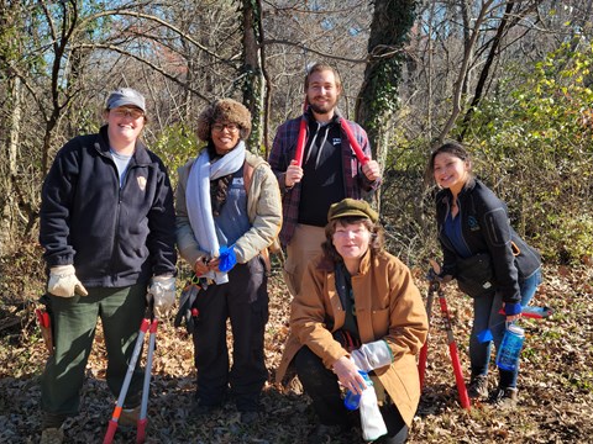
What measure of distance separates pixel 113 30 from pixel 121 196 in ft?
18.2

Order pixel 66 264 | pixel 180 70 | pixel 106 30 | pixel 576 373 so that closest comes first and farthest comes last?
pixel 66 264
pixel 576 373
pixel 106 30
pixel 180 70

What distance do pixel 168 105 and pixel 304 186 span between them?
8921 mm

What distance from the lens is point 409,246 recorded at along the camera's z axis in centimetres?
719

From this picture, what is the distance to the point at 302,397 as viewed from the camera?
4.14 metres

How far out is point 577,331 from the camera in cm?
551

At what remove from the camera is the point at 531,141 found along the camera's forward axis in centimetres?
848

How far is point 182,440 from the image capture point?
3.63 m

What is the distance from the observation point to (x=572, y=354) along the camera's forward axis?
4.94 metres

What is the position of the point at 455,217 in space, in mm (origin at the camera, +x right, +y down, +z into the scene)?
(1084, -30, 3803)

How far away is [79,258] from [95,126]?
15.7 ft

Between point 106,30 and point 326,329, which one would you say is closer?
point 326,329

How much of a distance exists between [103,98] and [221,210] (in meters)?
7.41

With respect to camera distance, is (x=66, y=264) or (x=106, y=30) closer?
(x=66, y=264)

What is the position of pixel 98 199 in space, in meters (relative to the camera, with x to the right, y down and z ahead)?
(-1.14, -0.13, 3.16)

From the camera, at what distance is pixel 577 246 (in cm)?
768

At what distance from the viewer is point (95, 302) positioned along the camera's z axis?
10.9 ft

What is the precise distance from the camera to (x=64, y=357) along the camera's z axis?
3.28m

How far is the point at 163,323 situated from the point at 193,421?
185 centimetres

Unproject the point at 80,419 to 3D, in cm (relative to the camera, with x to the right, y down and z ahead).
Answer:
(-148, 136, 377)

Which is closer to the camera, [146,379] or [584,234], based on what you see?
[146,379]

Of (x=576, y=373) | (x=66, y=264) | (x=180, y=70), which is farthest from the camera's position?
(x=180, y=70)

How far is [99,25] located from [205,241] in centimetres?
466
